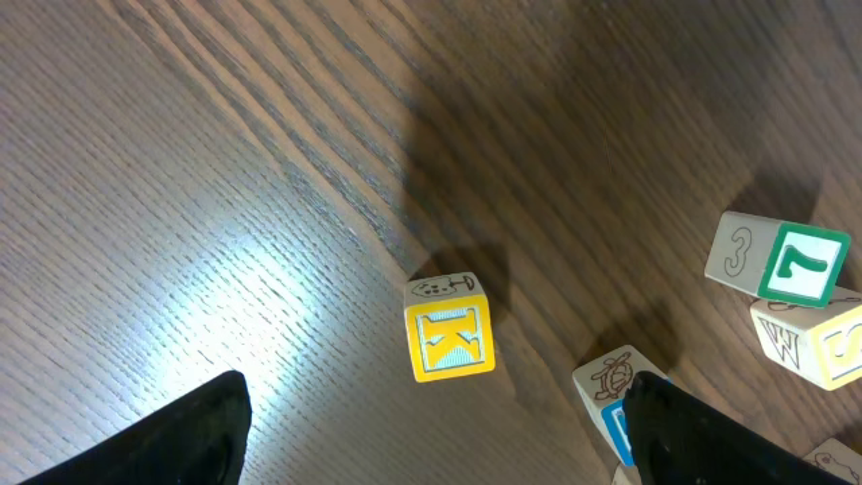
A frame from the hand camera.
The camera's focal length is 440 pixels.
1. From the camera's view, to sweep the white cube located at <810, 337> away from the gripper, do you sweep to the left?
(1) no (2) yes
1
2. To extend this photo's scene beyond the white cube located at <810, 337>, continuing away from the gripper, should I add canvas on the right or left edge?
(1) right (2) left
1
